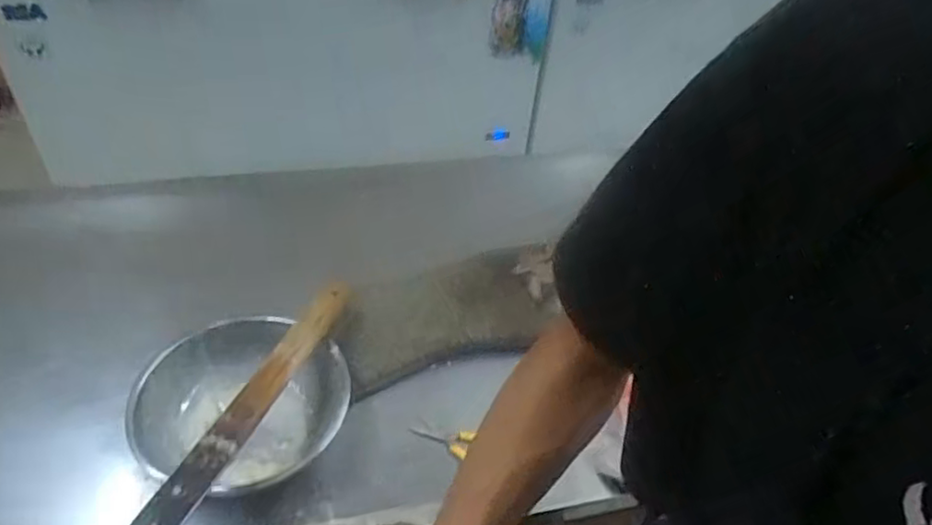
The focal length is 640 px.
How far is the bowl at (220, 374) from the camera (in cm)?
72.0
